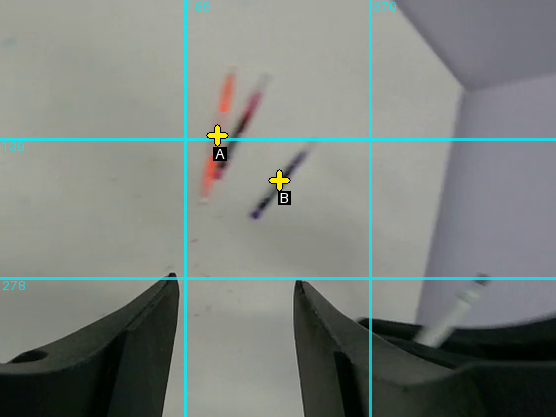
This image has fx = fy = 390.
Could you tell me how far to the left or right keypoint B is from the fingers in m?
right 0.037
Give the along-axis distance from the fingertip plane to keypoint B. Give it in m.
0.286
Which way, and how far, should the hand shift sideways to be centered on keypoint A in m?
left 0.036
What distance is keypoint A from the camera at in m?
0.424
